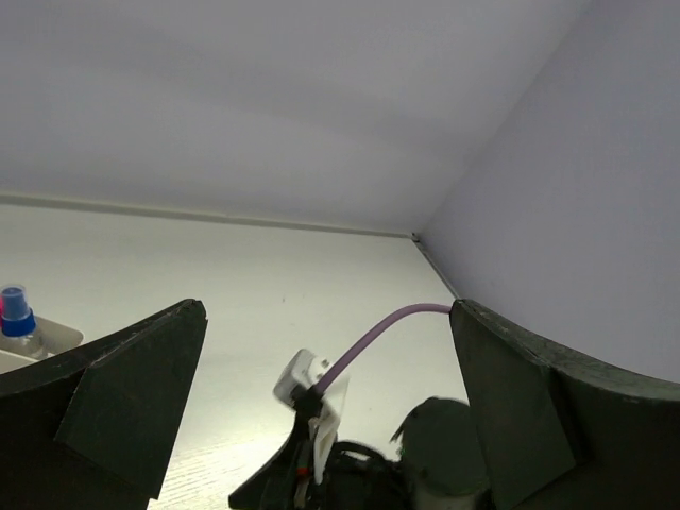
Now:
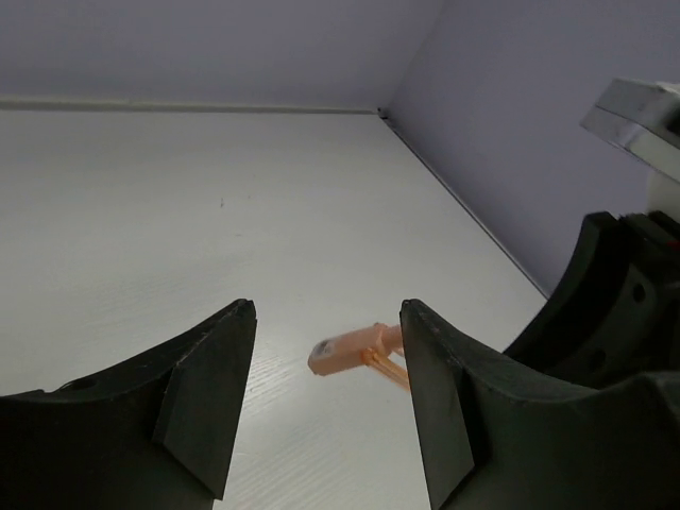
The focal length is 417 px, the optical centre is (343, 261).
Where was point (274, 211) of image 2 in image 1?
[321, 310]
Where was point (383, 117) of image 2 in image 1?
[415, 241]
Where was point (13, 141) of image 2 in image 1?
[154, 238]
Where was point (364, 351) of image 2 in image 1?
moved
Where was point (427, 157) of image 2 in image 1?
[450, 278]
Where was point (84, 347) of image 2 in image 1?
hidden
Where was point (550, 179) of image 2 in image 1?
[549, 311]
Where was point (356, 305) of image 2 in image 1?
[374, 392]
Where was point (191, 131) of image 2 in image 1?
[269, 240]
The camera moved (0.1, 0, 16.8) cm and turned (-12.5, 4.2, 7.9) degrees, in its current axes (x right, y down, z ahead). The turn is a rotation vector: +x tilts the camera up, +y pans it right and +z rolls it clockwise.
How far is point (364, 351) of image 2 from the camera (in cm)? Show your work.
Same point in image 1: it moved, so can't triangulate
Depth by eye ≈ 20.8 cm
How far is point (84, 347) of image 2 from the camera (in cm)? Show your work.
Same point in image 1: hidden, so can't triangulate
Depth by eye ≈ 34.9 cm
